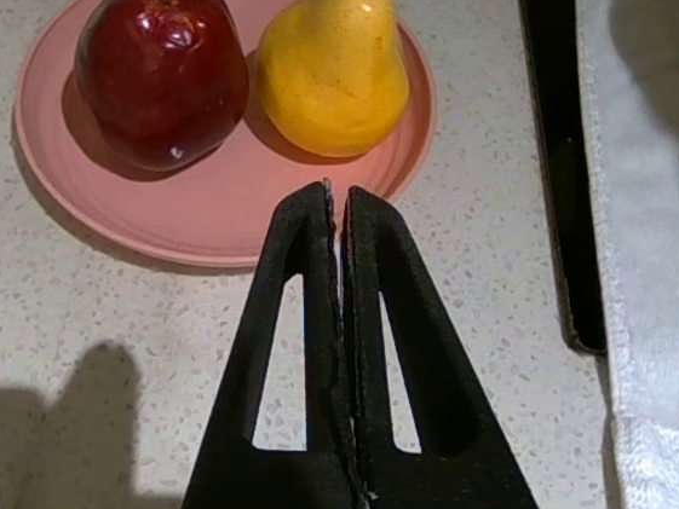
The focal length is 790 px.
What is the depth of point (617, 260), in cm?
35.7
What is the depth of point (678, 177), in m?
0.384
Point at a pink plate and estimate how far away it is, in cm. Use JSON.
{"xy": [186, 217], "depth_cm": 36.3}
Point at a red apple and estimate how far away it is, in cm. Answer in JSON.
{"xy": [160, 53], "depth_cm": 31.3}
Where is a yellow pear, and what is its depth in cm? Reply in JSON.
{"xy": [327, 65], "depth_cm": 33.6}
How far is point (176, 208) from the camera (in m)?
0.365
